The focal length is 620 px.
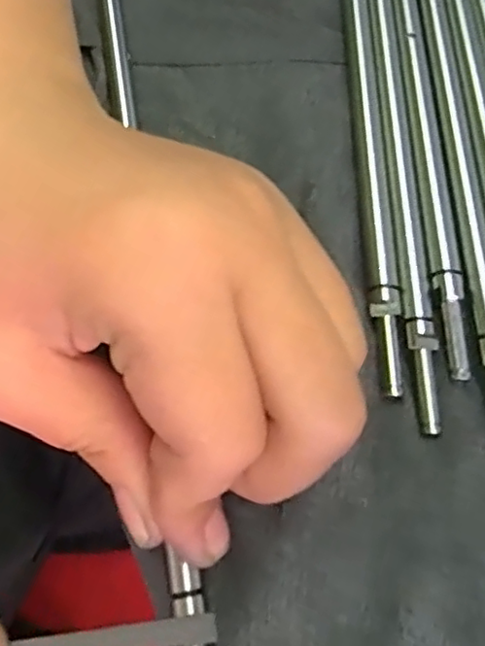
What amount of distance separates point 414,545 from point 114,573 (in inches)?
13.41

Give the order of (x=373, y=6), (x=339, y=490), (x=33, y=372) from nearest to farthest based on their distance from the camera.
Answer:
1. (x=33, y=372)
2. (x=339, y=490)
3. (x=373, y=6)

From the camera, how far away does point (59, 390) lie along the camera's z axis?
0.422ft

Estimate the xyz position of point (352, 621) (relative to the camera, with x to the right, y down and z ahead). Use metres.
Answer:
(0.023, 0.061, 0.139)

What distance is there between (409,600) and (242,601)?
0.035m

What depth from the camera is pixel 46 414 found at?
0.129 metres

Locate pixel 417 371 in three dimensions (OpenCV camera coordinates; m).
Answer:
(0.042, 0.011, 0.153)

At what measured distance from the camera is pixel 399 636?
137 mm

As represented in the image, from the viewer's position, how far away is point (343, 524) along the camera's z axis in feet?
0.480

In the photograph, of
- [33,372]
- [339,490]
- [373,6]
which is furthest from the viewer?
[373,6]

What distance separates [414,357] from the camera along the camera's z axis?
0.154 m

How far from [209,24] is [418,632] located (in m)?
0.177

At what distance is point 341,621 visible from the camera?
13.9 cm

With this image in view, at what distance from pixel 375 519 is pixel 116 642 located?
0.061 m

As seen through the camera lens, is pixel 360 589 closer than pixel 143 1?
Yes

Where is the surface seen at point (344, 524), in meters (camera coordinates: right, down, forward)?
(0.023, 0.044, 0.146)

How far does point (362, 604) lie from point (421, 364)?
0.054 meters

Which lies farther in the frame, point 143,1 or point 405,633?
point 143,1

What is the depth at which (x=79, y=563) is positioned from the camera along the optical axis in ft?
1.437

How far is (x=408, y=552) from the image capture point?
14.1 cm

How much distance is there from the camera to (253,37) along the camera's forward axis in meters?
0.191

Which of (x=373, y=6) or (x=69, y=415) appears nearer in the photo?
(x=69, y=415)

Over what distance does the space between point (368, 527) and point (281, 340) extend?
0.190 ft
